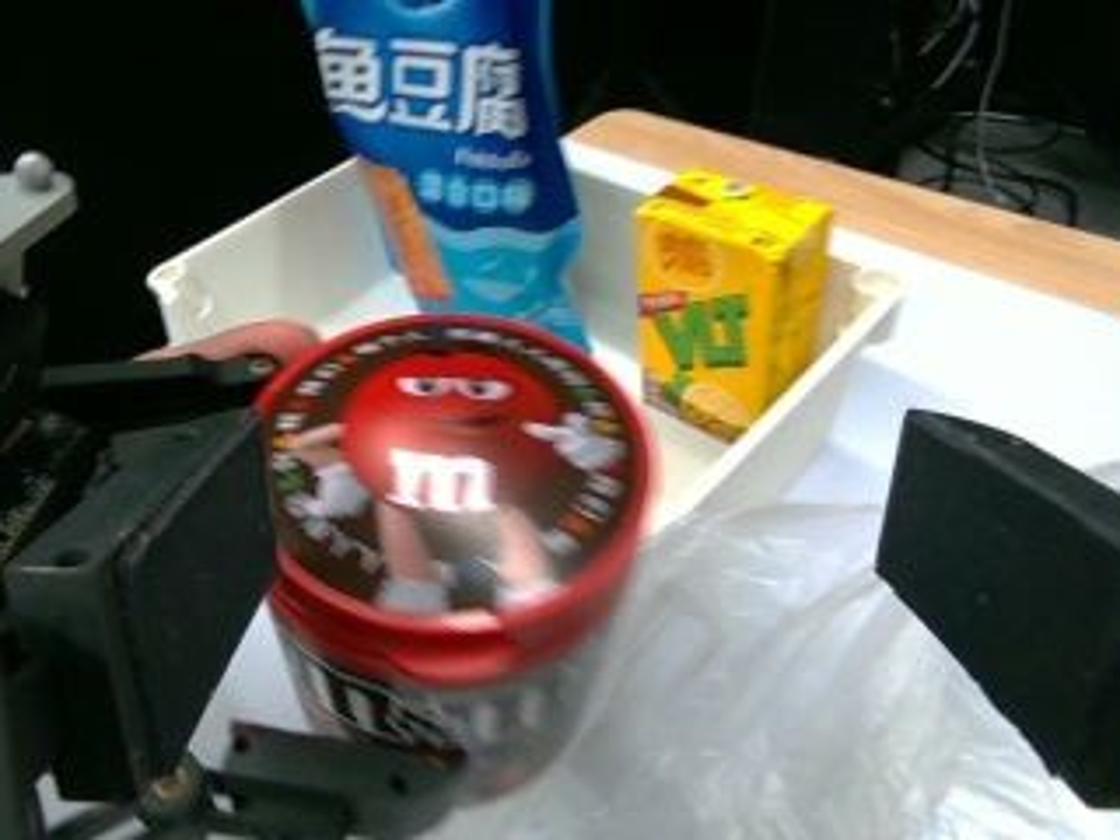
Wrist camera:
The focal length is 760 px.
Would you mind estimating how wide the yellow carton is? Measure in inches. around 2.8 inches
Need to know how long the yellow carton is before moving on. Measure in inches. around 4.2 inches
